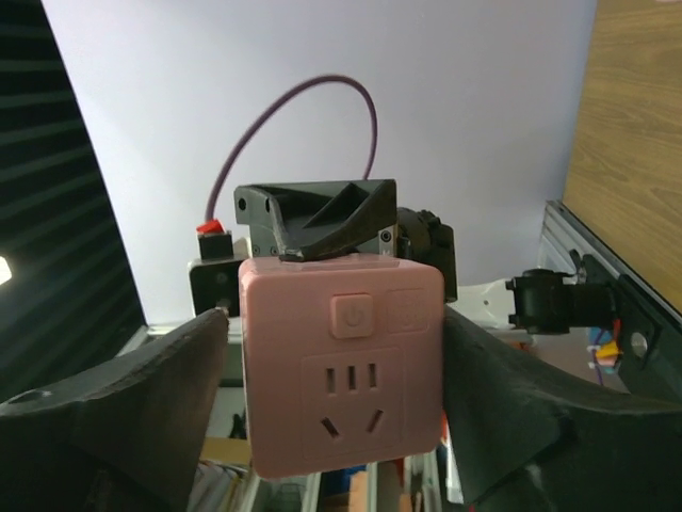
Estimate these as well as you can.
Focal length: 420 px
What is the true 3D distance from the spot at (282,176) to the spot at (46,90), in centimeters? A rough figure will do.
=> 222 centimeters.
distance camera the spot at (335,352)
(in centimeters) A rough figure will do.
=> 12 centimeters.
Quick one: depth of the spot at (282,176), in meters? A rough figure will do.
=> 0.82 meters.
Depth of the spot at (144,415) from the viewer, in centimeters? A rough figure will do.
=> 9 centimeters.
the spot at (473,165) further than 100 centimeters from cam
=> Nope.
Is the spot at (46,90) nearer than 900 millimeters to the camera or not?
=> Nope.
